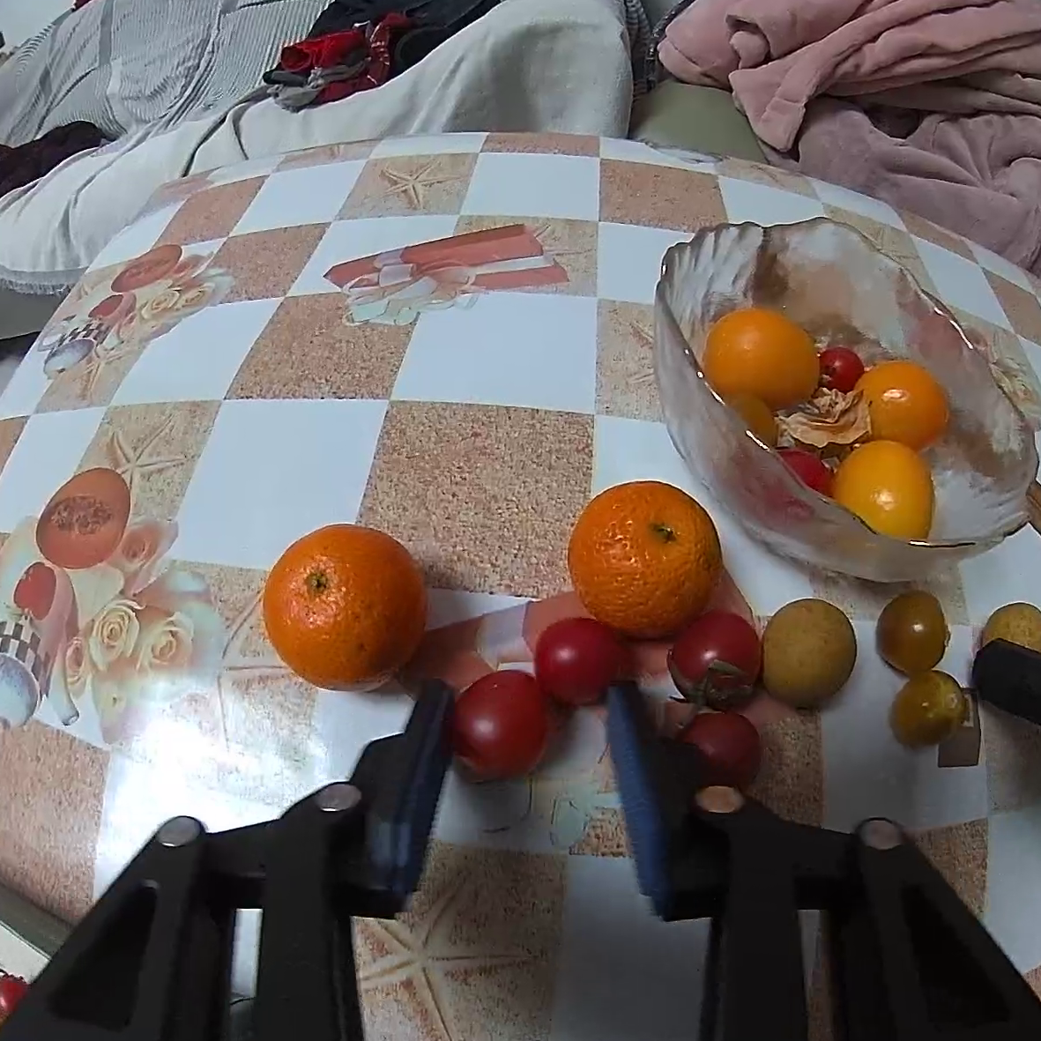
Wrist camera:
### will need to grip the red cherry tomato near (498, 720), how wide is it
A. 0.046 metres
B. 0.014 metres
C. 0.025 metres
C

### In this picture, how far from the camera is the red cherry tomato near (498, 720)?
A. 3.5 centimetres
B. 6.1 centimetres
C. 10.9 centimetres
C

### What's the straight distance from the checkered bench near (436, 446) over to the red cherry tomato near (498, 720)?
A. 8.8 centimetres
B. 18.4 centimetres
A

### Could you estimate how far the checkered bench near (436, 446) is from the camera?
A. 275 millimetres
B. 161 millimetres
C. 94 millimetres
B

